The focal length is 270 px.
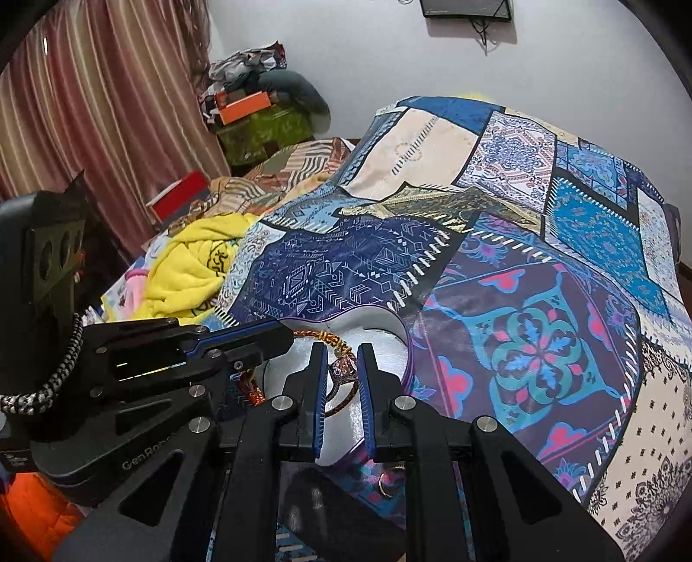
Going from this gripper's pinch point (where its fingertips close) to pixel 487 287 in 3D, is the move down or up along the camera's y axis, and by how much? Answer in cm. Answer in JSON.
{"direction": "up", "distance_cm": 3.5}

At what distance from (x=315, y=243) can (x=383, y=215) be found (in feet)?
0.263

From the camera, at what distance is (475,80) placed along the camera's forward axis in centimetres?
83.0

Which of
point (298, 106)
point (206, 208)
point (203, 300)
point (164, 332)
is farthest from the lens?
point (298, 106)

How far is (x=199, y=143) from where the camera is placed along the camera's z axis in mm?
1377

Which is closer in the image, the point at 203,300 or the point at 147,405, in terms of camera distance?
the point at 147,405

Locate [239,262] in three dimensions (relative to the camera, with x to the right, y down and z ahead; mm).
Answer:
(-133, -33, 347)

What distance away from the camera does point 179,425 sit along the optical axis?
7.2cm

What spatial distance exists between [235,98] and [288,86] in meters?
0.305

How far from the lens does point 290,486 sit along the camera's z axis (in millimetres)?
123

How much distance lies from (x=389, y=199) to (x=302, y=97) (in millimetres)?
1308

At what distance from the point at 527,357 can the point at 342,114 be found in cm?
165.1

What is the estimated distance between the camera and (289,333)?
0.478 ft

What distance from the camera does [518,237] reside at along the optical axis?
0.203 m

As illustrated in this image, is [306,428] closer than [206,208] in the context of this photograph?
Yes

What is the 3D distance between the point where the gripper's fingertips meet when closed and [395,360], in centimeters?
3.5

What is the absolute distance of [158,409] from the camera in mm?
76

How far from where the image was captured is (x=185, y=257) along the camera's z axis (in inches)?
15.96

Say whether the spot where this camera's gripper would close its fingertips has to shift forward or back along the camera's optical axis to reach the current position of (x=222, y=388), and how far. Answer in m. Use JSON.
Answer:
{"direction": "back", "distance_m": 0.032}

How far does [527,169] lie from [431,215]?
13.02 inches

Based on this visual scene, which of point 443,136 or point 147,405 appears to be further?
point 443,136

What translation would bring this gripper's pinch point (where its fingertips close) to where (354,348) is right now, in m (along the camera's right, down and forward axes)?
(0.009, 0.001, 0.028)

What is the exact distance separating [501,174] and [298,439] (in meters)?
0.495

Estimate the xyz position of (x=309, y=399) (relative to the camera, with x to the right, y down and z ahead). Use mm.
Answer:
(-9, 37, 81)

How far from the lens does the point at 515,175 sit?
0.374 m

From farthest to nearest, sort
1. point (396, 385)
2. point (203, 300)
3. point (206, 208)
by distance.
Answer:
point (206, 208), point (203, 300), point (396, 385)

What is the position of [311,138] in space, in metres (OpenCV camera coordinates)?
(-0.172, -0.983, 1.589)
